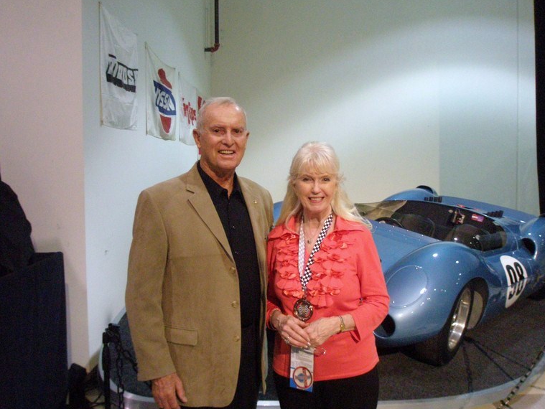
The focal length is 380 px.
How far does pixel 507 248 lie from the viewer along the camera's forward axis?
2885mm

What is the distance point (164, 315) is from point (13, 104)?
1801 mm

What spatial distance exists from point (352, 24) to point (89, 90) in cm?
531

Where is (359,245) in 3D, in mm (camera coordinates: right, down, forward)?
(292, 136, 1261)

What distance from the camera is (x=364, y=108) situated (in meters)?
6.42

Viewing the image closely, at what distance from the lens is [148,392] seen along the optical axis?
199 centimetres

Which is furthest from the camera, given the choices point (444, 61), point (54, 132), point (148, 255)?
point (444, 61)

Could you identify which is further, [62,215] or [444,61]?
[444,61]

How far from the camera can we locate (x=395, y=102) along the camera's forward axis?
20.9ft

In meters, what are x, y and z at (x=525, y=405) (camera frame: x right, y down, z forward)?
(1.48, 1.18, 2.20)

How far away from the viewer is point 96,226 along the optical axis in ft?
7.99

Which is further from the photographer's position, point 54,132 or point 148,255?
point 54,132

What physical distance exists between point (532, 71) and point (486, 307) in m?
5.77

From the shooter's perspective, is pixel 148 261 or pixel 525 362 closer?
pixel 148 261

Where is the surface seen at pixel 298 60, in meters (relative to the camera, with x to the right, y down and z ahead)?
(0.45, -2.49, 6.46)

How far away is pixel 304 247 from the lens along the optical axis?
1312 millimetres

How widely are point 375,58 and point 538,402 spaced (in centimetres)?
552

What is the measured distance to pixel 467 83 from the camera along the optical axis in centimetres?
629

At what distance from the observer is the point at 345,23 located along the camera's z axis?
635cm

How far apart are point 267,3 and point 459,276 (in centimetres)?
587

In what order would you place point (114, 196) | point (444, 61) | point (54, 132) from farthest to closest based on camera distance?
1. point (444, 61)
2. point (114, 196)
3. point (54, 132)

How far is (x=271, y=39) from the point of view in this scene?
6.48 metres

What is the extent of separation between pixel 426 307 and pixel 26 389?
2.00 metres
